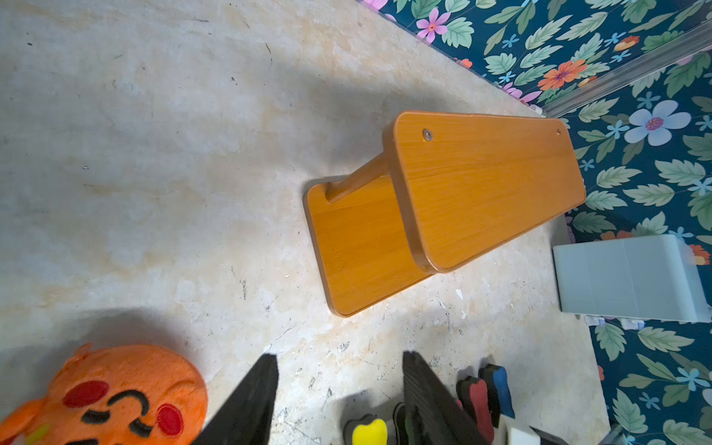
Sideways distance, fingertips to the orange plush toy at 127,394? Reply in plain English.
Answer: Best guess: 121 mm to the left.
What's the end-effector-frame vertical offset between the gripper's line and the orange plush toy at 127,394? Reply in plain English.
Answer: Moving 54 mm down aligns it.
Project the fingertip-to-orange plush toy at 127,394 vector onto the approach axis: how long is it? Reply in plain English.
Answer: It's 21 mm.
